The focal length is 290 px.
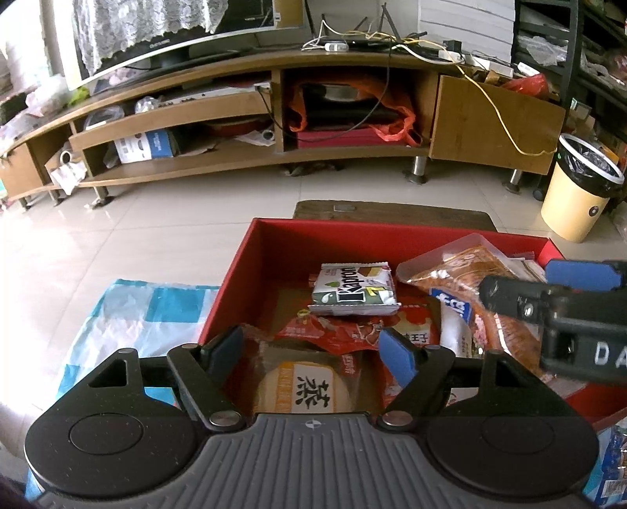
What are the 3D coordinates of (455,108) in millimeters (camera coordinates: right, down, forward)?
(353, -386, 590)

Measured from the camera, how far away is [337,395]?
147 mm

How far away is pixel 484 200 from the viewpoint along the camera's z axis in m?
0.79

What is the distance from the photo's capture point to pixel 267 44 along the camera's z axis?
2.696 ft

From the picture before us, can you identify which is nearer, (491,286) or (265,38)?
(491,286)

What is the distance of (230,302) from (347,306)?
0.07 m

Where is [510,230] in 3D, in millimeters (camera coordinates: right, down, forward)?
(563, -98, 694)

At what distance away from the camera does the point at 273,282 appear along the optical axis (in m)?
0.26

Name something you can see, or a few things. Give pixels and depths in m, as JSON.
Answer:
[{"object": "box", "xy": [274, 250], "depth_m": 0.239}]

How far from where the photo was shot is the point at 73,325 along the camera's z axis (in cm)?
52.6

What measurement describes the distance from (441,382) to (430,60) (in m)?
0.74

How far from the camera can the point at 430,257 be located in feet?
0.72

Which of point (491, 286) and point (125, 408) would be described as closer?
point (125, 408)

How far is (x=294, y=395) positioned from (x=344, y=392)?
0.03 metres

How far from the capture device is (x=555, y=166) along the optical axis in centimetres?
63.4

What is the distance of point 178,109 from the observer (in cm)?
60.8

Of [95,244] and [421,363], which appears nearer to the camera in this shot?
[421,363]

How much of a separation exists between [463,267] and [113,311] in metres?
0.31
